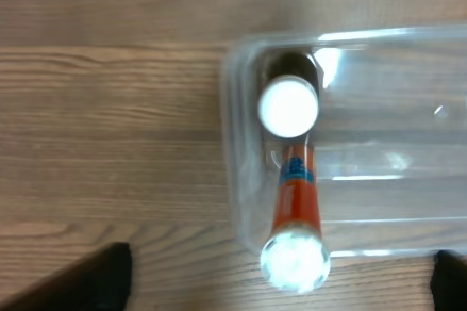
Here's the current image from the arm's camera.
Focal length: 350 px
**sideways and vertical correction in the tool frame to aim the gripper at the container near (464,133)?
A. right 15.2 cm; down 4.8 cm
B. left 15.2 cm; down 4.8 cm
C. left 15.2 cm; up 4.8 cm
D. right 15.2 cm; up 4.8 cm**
A.

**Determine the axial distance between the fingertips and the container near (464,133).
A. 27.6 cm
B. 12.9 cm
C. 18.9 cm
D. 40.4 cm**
C.

